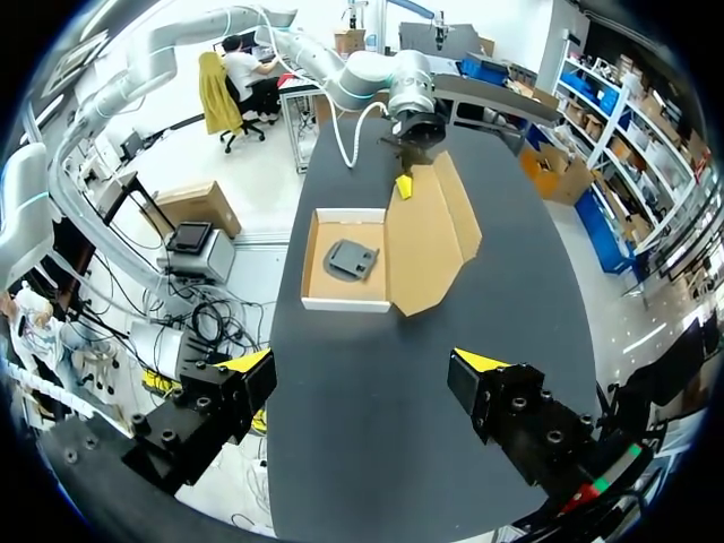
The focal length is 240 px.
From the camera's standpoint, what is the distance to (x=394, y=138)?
0.39 meters

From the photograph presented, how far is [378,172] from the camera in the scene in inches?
22.83

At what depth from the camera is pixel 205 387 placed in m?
0.06

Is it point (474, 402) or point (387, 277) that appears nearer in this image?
point (474, 402)

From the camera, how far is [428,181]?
36.7 cm

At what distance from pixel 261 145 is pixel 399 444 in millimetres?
2510

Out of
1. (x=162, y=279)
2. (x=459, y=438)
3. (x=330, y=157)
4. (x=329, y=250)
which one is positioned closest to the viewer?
(x=459, y=438)

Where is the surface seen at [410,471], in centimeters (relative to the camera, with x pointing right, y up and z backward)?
(7.1, -31.0, -26.9)

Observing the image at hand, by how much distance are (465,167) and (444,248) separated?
1.489 feet

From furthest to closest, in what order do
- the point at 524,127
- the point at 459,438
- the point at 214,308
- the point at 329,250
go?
the point at 524,127 → the point at 214,308 → the point at 329,250 → the point at 459,438

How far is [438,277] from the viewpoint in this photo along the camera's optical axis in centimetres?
29.7

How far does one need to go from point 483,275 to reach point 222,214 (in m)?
1.35

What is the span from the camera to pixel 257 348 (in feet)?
3.22

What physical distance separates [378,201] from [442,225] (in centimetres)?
24.4

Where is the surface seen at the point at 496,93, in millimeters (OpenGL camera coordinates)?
(1075, 1457, -1310)

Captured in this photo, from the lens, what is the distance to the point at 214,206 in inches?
43.43

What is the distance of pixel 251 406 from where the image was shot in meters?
0.08

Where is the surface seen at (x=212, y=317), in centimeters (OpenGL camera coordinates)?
(-78.0, -23.3, -102.8)

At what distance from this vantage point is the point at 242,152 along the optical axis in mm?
1943

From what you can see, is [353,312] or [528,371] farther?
[353,312]

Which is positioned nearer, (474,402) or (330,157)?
(474,402)

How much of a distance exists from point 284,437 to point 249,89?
2524 millimetres

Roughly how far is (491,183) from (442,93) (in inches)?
59.06
